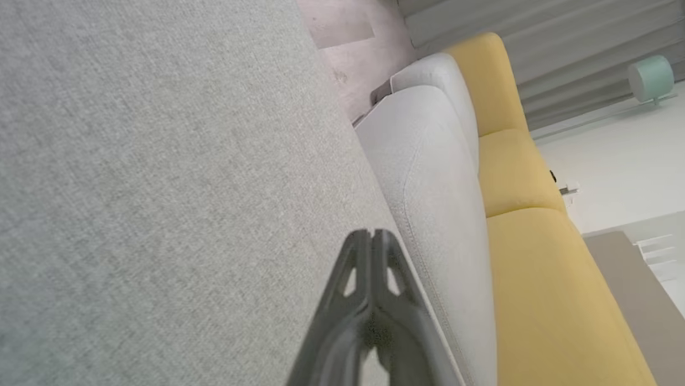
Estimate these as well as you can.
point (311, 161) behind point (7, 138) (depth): 0.16 m
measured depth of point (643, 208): 1.80 m
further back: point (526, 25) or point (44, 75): point (526, 25)
